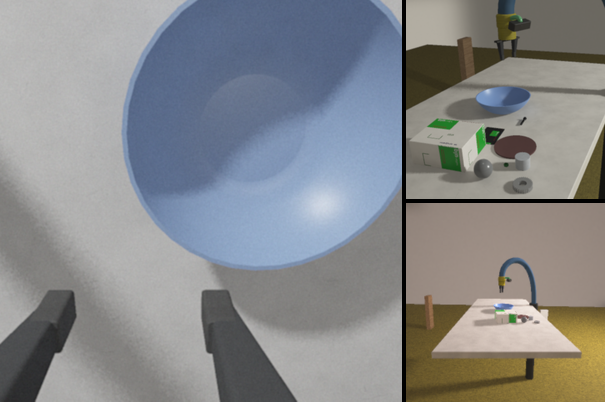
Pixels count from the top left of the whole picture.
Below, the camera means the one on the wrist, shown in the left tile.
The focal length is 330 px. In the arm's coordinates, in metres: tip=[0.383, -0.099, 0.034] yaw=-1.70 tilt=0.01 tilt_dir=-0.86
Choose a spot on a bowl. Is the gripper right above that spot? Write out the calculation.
Bowl: at (272, 124)
Where the gripper would land: (151, 212)
Error right in the picture ≈ 0.083 m
Error up in the picture ≈ 0.049 m
Picture right, in the arm's axes = (cos(yaw), sin(yaw)) = (cos(-1.70), sin(-1.70)) = (-0.129, -0.992)
Picture up, in the arm's axes = (-sin(yaw), cos(yaw)) = (0.992, -0.129)
Move = error right × picture right + error up × picture up = 0.083 × (-0.129, -0.992) + 0.049 × (0.992, -0.129) = (0.038, -0.089) m
Target = tip + move = (0.383, -0.099) + (0.038, -0.089) = (0.421, -0.188) m
Distance to move = √(0.038² + (-0.089)²) = 0.097 m
Lined up (within 0.02 m)? 0.097 ≥ 0.02, so no
